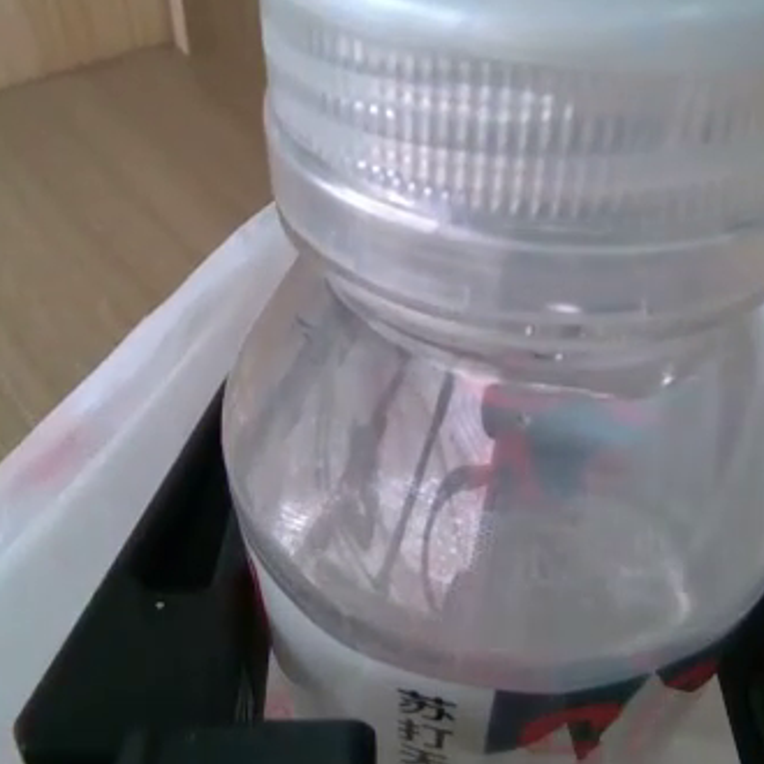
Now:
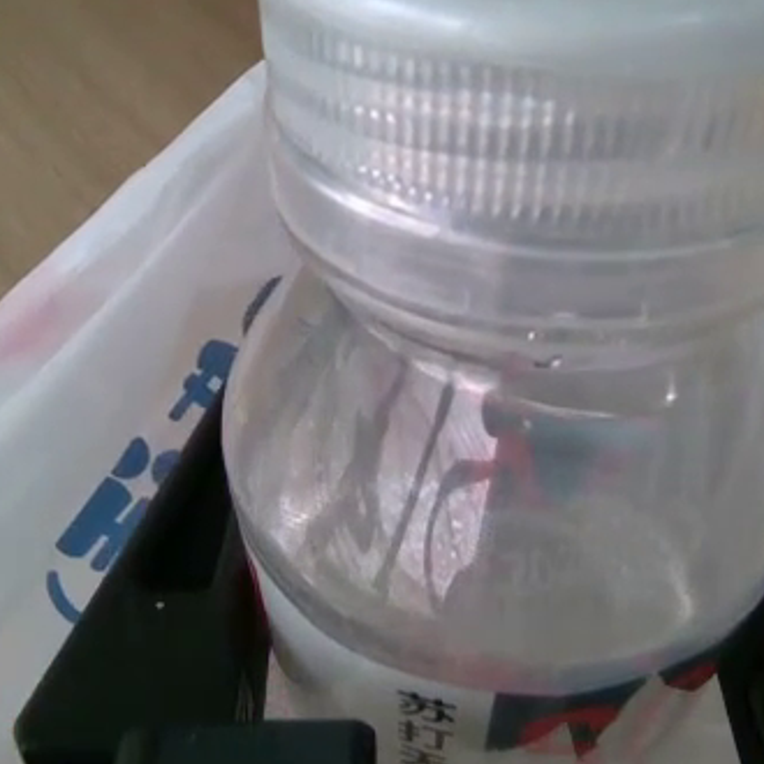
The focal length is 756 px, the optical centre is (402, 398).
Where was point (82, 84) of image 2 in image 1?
[104, 179]
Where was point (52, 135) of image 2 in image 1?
[75, 229]
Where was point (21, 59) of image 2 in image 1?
[47, 154]
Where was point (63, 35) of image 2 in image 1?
[86, 132]
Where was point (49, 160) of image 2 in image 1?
[73, 254]
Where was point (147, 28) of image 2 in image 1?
[165, 125]
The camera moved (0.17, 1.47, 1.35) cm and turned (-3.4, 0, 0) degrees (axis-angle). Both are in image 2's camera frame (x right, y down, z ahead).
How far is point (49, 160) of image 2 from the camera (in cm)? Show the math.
Same point in image 1: (73, 254)
Lens distortion: small
With the camera's turn undone = (73, 254) rotated by (3.4, 0, 0) degrees = (69, 207)
Shift in y = 207 - 160 = 47 px
Pixels from centre = 207 - 398 = -191 px
Depth = (focal length × move down - pixels from centre × move ahead) / shift = (756 × 1.47 - (-191) × 1.35) / 47 = (1111.32 - (-257.85)) / 47 = 1369.17 / 47 = 29.1 cm
